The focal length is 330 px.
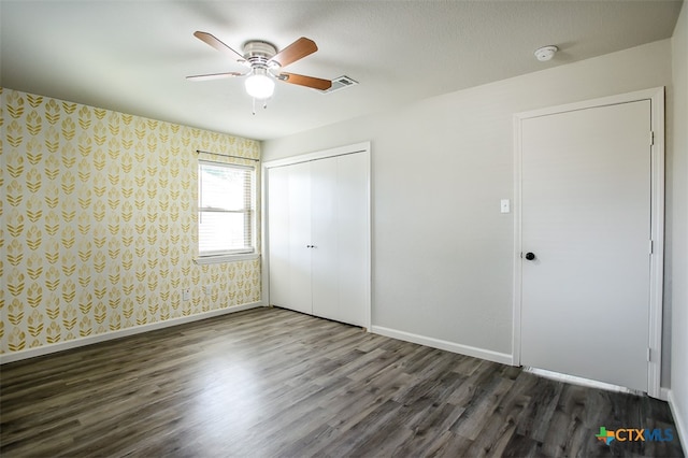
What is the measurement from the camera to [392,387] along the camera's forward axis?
2600mm

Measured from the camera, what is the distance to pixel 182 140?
170 inches

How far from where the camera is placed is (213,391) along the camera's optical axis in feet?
8.39

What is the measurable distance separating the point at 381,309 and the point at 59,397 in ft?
9.61

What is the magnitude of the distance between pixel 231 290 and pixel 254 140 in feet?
7.60

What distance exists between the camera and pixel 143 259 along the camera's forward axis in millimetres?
4008

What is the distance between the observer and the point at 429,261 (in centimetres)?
345

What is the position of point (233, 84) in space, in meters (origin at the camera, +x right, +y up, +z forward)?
(-0.99, 1.30, 2.99)

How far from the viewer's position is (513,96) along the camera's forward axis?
2.92 m

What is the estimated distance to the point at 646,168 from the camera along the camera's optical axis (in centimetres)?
238

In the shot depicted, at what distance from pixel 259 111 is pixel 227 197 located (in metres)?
1.62

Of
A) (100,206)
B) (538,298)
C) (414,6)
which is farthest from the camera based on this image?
(100,206)

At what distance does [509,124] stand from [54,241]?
180 inches

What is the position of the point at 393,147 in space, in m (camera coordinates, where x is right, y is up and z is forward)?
(0.56, 0.90, 3.70)

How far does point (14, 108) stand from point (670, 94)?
5476mm

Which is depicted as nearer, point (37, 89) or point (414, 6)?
point (414, 6)

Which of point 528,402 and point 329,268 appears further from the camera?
point 329,268

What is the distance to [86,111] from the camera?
11.8 ft

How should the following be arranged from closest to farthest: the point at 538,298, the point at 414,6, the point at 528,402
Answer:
the point at 414,6, the point at 528,402, the point at 538,298

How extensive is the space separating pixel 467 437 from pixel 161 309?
373 centimetres

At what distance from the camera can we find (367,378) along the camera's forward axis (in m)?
2.75

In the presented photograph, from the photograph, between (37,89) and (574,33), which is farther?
(37,89)

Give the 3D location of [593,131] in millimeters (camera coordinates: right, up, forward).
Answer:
(1933, 753, 2566)
